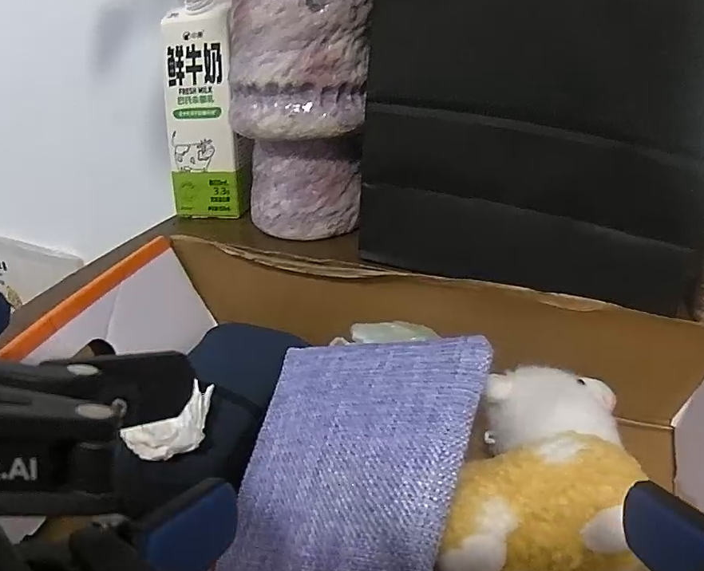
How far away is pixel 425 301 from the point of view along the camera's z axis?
1.017 feet

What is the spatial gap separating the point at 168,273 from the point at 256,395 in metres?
0.11

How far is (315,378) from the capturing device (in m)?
0.25

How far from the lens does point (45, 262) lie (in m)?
0.95

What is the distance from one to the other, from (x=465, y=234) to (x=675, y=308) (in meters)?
0.16

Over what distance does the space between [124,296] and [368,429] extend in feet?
0.58

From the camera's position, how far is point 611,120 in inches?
13.90

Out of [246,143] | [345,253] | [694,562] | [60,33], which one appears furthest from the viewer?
[60,33]

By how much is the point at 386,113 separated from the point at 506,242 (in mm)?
131

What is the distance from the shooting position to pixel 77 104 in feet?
2.51

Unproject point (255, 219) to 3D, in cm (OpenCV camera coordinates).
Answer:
(-9.0, -6.2, 54.8)

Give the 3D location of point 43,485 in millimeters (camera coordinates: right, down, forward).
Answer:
(-56, 33, 90)

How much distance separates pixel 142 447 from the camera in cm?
24.2

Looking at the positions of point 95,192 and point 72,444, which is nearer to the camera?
point 72,444

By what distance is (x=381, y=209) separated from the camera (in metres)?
0.46

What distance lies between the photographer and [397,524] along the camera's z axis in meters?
0.18

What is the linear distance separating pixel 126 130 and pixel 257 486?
63.9 centimetres

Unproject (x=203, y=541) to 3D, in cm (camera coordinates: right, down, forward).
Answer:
(-3.2, 5.1, 11.1)

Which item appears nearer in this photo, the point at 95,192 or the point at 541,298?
the point at 541,298

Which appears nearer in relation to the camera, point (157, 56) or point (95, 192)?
point (157, 56)

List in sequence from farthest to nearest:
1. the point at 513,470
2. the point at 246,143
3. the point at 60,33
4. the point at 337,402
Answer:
the point at 60,33 > the point at 246,143 > the point at 337,402 > the point at 513,470

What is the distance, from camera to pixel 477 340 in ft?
0.75

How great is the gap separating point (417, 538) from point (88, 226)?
0.83 m
